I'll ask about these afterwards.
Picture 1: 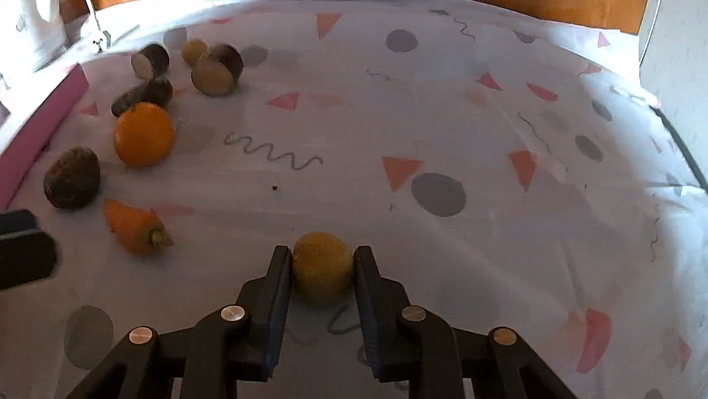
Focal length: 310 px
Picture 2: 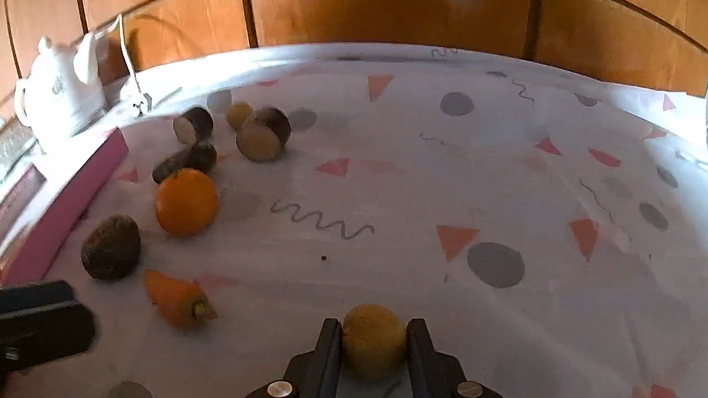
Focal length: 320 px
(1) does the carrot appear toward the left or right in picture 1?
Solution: Left.
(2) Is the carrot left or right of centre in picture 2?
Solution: Left.
